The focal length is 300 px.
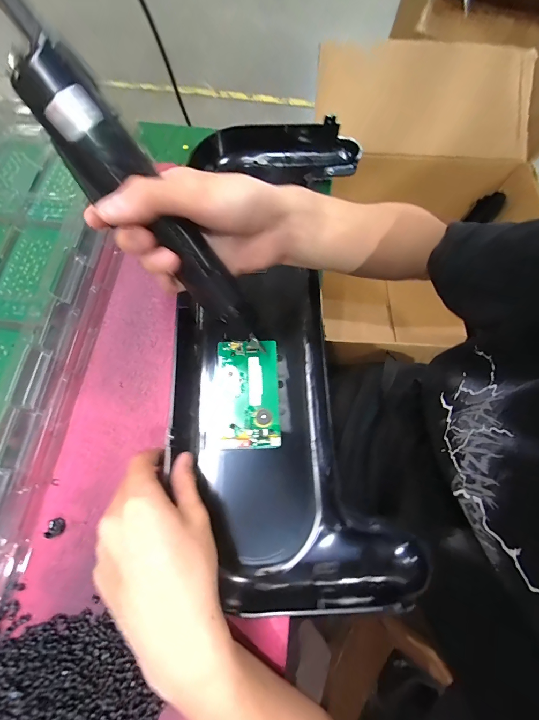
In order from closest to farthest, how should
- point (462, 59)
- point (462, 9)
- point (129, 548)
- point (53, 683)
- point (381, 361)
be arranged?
1. point (129, 548)
2. point (53, 683)
3. point (381, 361)
4. point (462, 59)
5. point (462, 9)

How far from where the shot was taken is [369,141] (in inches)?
46.77

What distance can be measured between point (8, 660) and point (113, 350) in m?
0.259

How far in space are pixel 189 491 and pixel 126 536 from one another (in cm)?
5.5

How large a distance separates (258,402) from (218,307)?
4.09 inches

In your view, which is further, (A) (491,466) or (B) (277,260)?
(A) (491,466)

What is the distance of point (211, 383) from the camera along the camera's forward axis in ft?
0.989

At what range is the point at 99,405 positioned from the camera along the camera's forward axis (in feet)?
0.995

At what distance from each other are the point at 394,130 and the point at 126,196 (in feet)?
4.080

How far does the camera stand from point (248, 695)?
17.8 centimetres

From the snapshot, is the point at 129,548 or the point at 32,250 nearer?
the point at 129,548

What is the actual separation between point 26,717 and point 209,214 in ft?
1.225

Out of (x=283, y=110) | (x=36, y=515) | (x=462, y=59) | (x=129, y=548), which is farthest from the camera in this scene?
(x=283, y=110)

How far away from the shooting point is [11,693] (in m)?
0.222

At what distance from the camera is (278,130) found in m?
0.367

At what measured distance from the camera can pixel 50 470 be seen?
0.924 ft

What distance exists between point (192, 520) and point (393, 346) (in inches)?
18.89

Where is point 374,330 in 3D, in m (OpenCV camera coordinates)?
(0.307, -0.085, 0.883)

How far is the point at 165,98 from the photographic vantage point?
5.148 feet

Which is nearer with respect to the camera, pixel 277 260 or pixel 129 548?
pixel 129 548

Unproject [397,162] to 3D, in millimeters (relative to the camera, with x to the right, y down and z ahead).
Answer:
(322, -497, 763)

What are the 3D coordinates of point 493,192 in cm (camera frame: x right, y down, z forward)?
(59.8, -44.7, 81.0)

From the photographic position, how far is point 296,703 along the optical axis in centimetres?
20.7
